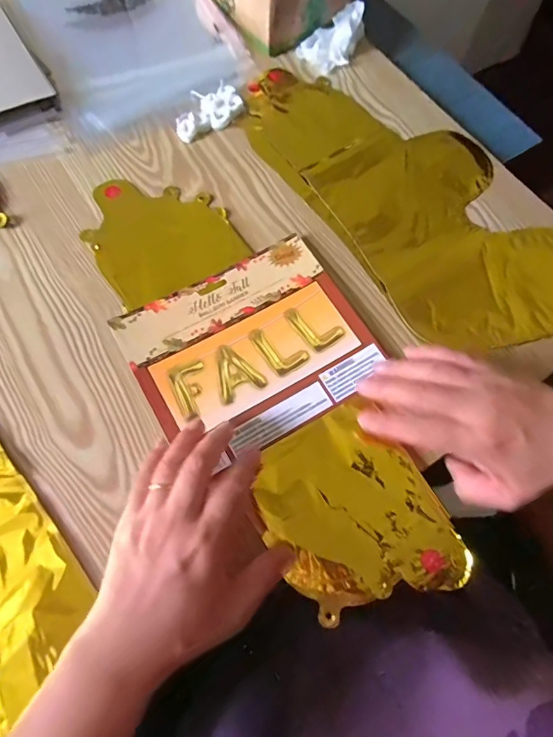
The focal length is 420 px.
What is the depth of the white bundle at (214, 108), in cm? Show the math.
Opposite edges: (175, 129), (243, 100)
Real size ≈ 8.0 cm
Size in pixels = √((243 - 175)² + (129 - 100)²) = 74 px
Distance = focal length · real size / size in pixels = 420 · 8.0 / 74 = 45.4 cm
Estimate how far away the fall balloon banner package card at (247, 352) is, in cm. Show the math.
Opposite edges: (150, 404), (347, 300)
Real size ≈ 19.2 cm
Size in pixels = √((347 - 150)² + (404 - 300)²) = 223 px
Distance = focal length · real size / size in pixels = 420 · 19.2 / 223 = 36.2 cm
